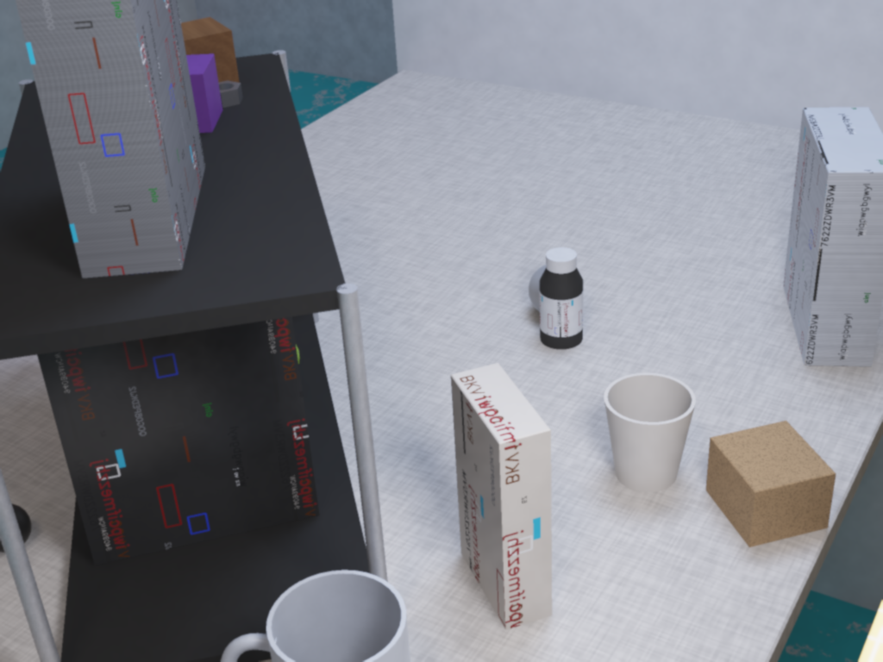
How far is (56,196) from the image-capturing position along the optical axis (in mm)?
856

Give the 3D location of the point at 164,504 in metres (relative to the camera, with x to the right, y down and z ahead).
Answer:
(-0.216, 0.135, 0.923)

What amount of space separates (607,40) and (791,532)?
98.6cm

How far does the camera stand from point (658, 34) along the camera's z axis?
5.522ft

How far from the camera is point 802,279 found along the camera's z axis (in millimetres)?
1159

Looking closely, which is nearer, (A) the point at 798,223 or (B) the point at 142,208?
(B) the point at 142,208

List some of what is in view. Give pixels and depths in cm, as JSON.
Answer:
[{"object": "nut", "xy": [230, 93], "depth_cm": 99.1}]

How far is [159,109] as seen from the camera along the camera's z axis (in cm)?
72.0

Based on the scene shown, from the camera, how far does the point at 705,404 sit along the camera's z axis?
3.604ft

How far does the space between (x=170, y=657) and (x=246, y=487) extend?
147mm

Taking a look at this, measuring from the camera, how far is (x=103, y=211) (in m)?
0.72

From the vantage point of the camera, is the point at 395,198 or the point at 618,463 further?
the point at 395,198

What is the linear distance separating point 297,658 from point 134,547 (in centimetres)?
21.1

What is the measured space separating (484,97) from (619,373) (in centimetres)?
78.2

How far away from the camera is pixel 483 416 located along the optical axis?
0.81m

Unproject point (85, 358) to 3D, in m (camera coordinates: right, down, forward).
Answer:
(-0.253, 0.019, 0.842)

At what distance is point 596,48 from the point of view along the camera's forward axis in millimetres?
1745

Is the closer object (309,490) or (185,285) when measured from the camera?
(185,285)
